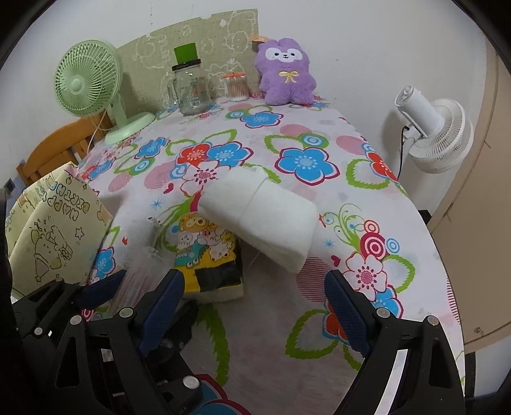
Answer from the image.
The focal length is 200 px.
Operator: If the picture were gradually cropped from its right side, which of the purple plush or the yellow cartoon tissue pack would survive longer?
Robot: The yellow cartoon tissue pack
Operator: A helper must lay a rope straight from the camera to one object. Which requires the shortest rope, the purple plush or the yellow cartoon tissue pack?
Robot: The yellow cartoon tissue pack
Operator: Would 'it's to the left of the yellow cartoon tissue pack' be a correct hint for locating the purple plush in this photo?
Robot: No
Operator: If the robot must leave behind whichever item appears nearer the bottom of the photo, which of the yellow cartoon tissue pack or the cotton swab jar does it take?
Robot: The cotton swab jar
